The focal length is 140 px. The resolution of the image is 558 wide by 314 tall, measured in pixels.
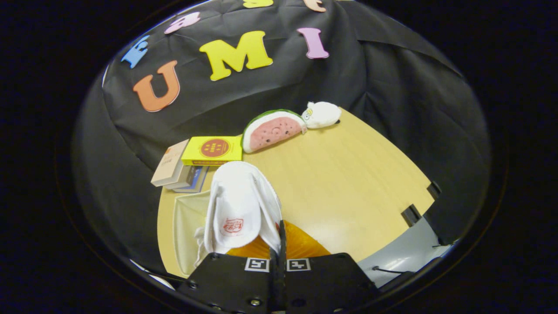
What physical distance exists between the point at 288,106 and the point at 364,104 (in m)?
0.69

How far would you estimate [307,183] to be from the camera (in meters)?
0.45

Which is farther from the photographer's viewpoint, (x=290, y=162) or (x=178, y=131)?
(x=178, y=131)

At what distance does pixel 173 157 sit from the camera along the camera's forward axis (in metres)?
0.51

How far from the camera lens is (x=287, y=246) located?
89mm

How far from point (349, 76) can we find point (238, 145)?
932 mm

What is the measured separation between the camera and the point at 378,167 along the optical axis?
43.0 centimetres

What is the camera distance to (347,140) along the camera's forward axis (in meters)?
0.57

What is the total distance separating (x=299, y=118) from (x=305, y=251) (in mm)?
591

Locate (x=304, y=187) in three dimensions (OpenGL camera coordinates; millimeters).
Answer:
(68, -105, -443)

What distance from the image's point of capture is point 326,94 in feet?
2.71

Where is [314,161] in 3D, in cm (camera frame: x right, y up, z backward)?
(11.8, -0.9, -51.8)

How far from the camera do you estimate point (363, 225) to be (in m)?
0.29

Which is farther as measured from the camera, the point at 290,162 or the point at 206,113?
the point at 206,113

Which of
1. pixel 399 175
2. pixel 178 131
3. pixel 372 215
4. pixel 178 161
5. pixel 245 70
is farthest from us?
pixel 178 131

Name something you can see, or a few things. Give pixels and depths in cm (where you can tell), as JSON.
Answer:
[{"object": "watermelon-slice plush", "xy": [272, 128], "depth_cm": 55.6}, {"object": "yellow box", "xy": [213, 149], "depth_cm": 54.5}, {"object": "cream fabric panel", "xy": [187, 222], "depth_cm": 27.7}, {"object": "wooden table", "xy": [348, 183], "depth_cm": 41.6}, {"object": "white slipper", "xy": [237, 205]}, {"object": "small white plush", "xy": [321, 114], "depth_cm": 58.4}]

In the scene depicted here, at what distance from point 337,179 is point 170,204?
2.400 ft

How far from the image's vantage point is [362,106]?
0.97 metres
